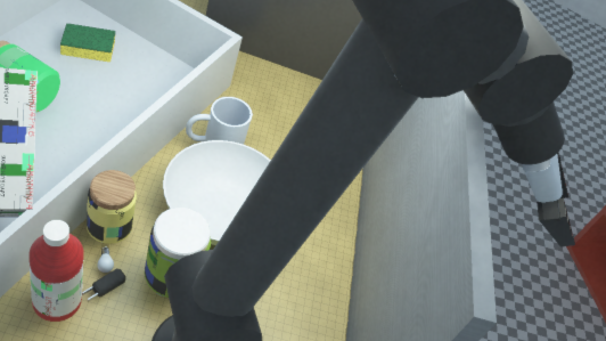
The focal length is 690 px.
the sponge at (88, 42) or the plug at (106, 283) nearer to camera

The plug.

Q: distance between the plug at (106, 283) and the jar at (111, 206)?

108 mm.

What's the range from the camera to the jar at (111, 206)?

944 mm.

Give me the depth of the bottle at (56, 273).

830 mm.

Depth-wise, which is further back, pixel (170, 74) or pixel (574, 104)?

Pixel (574, 104).

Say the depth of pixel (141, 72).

1258 mm.

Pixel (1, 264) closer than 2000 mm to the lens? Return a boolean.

True

